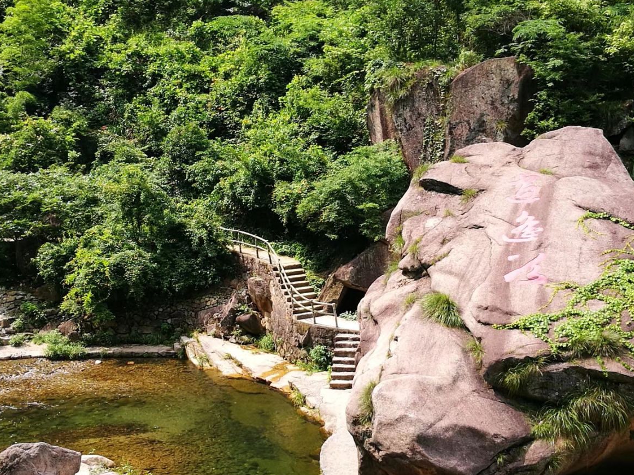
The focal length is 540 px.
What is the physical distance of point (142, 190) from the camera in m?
18.1

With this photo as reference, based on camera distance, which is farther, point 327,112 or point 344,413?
point 327,112

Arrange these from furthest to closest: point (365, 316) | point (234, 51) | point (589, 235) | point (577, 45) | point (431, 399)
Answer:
1. point (234, 51)
2. point (577, 45)
3. point (365, 316)
4. point (589, 235)
5. point (431, 399)

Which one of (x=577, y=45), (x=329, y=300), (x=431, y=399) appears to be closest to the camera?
(x=431, y=399)

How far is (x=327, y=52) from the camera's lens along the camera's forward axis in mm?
21889

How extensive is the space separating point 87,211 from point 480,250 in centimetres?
1548

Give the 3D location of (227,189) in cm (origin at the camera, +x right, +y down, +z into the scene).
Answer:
(-334, -181, 2014)

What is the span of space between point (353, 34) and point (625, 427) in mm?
19269

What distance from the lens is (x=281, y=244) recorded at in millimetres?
18751

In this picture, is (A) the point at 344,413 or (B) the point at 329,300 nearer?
(A) the point at 344,413

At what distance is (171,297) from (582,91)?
45.9ft

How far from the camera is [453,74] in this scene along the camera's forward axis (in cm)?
1568

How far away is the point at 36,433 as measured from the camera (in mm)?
11378

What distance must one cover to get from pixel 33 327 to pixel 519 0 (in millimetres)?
18600

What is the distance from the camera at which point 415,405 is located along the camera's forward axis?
7128mm

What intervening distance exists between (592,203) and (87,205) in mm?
17226

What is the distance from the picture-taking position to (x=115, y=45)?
28.7m

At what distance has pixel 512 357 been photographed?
23.7 feet

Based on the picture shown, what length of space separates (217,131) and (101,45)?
33.2 ft

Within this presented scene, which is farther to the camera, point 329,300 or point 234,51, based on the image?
point 234,51

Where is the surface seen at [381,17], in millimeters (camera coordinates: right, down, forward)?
(2215, -7522, 18448)

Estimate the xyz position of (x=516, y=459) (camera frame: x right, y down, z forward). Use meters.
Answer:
(2.50, 2.79, 6.74)

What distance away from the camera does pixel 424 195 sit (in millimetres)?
11900
